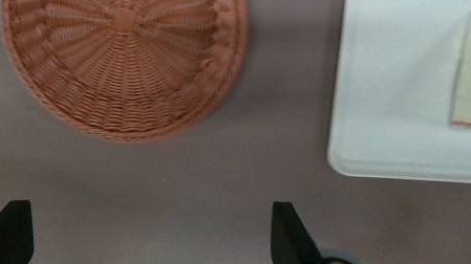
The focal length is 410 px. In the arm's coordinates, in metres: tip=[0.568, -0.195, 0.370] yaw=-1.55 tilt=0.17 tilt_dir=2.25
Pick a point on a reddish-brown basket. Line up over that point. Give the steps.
Reddish-brown basket: pixel (125, 15)
Spot straight below the gripper: (212, 44)
Error right in the picture ≈ -0.110 m
Error up in the picture ≈ 0.034 m
Picture right, in the arm's axes = (cos(yaw), sin(yaw)) = (cos(-1.55), sin(-1.55)) = (0.021, -1.000)
Picture up, in the arm's axes = (-sin(yaw), cos(yaw)) = (1.000, 0.021)
Move = error right × picture right + error up × picture up = -0.110 × (0.021, -1.000) + 0.034 × (1.000, 0.021) = (0.032, 0.111) m
Goal = tip + move = (0.568, -0.195) + (0.032, 0.111) = (0.600, -0.084) m
Distance to move = √(0.032² + 0.111²) = 0.116 m
Already lined up (within 0.02 m)? 0.116 ≥ 0.02, so no
